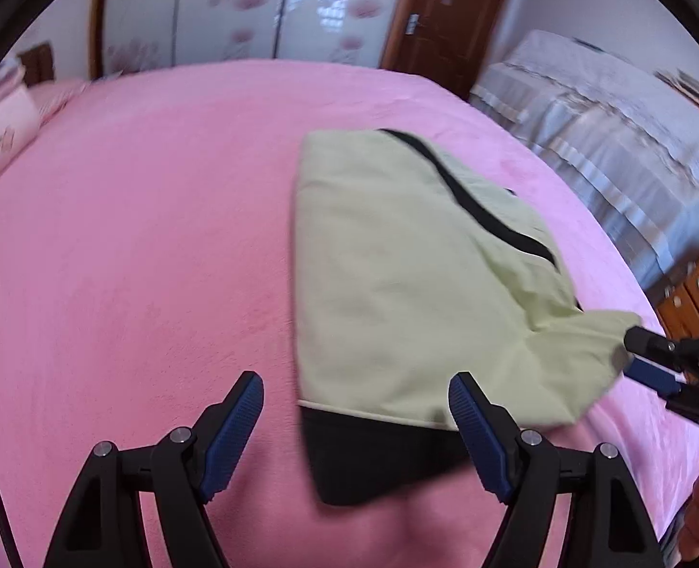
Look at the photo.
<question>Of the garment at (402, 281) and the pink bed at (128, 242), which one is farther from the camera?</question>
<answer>the pink bed</answer>
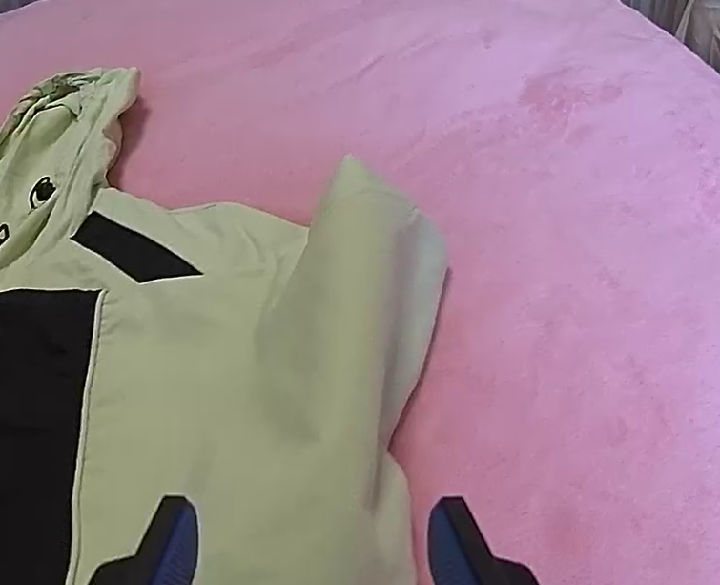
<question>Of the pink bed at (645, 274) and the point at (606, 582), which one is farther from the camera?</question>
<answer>the pink bed at (645, 274)</answer>
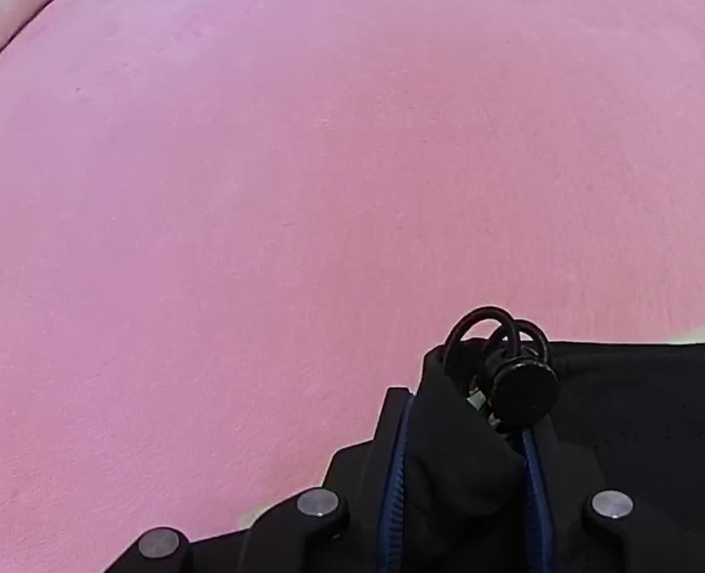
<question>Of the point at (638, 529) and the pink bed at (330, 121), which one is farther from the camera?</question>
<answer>the pink bed at (330, 121)</answer>
